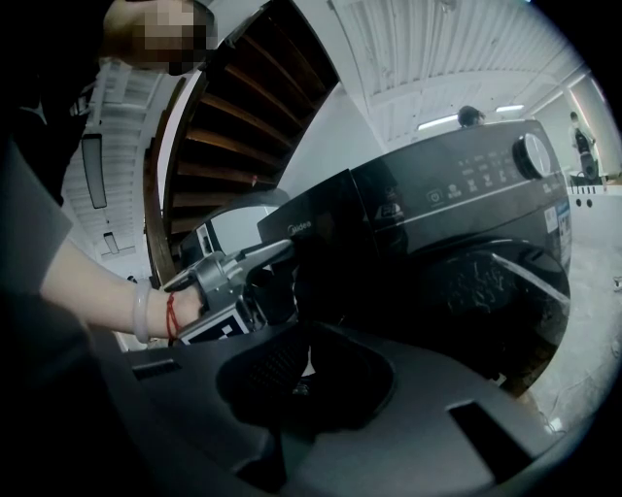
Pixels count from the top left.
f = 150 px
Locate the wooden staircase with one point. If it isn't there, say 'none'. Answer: (x=233, y=125)
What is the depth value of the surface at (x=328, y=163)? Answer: 1.549 m
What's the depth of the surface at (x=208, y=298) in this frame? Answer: 0.123 m
